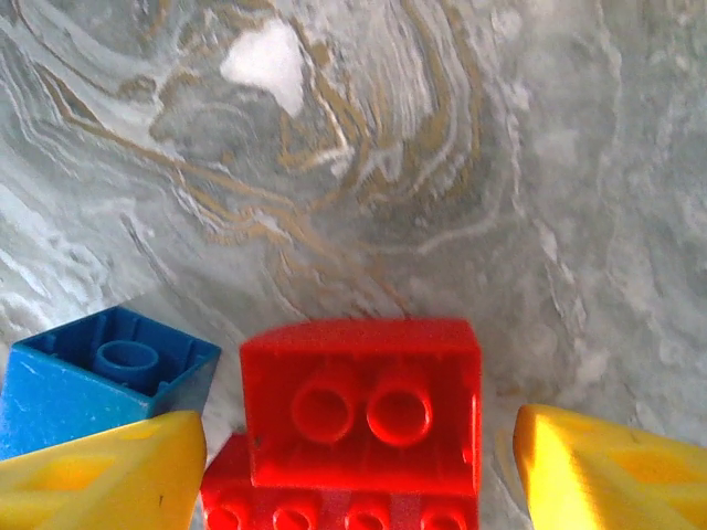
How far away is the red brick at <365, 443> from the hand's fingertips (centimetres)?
0.6 cm.
